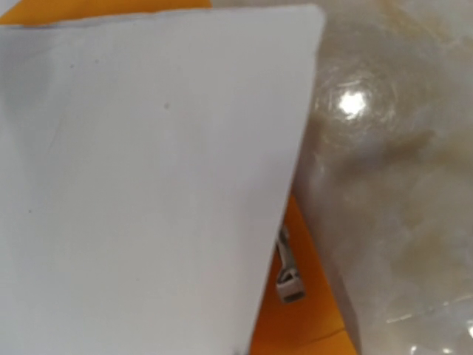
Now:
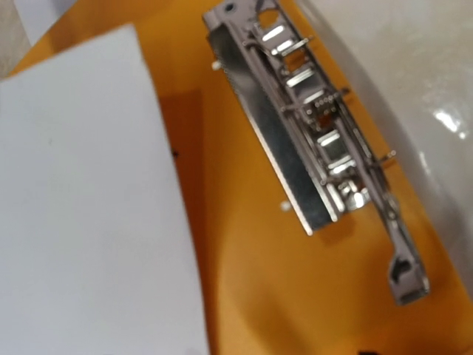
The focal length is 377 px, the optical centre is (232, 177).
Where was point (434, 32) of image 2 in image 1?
[338, 95]
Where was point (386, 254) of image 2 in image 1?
[277, 263]
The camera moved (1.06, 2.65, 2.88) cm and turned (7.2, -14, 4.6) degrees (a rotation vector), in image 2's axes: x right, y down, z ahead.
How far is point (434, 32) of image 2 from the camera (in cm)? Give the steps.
In image 1: (338, 95)
Lens distortion: too large to triangulate
Estimated depth ≈ 10.7 cm
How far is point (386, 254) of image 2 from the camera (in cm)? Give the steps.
In image 1: (277, 263)
Lens distortion: too large to triangulate
Estimated depth ≈ 10.4 cm
